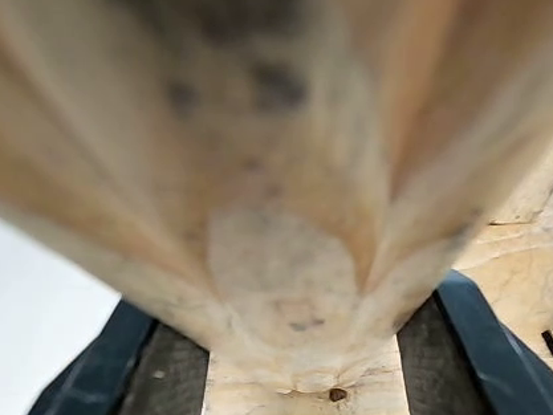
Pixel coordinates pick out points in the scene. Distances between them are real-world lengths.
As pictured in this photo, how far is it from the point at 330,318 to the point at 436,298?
19mm

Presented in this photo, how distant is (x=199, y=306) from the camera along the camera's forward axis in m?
0.062

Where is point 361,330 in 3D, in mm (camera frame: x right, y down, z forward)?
(15, 22, 69)

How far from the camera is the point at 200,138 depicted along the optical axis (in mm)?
46

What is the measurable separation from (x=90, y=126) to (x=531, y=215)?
239 millimetres

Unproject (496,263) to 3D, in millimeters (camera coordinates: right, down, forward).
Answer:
(117, 29, 208)

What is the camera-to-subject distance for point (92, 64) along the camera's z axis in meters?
0.041

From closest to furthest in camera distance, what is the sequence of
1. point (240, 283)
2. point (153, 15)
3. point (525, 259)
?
1. point (153, 15)
2. point (240, 283)
3. point (525, 259)

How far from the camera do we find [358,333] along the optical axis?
0.070 m

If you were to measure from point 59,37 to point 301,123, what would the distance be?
2.4 cm

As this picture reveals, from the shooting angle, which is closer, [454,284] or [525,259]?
[454,284]

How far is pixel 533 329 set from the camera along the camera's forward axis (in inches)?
7.29

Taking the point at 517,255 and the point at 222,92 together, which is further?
the point at 517,255

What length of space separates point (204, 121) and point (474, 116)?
0.098ft

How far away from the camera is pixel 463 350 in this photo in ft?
0.189

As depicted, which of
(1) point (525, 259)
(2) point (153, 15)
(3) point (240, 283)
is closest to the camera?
(2) point (153, 15)

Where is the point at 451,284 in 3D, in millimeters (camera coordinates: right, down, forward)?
(31, 13, 69)

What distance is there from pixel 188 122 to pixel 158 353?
3.7 centimetres

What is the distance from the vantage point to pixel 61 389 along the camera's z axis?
5.8cm

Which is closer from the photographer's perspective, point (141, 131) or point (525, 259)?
point (141, 131)

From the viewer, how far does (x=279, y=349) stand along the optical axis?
7.1cm

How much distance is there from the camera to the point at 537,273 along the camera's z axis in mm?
204
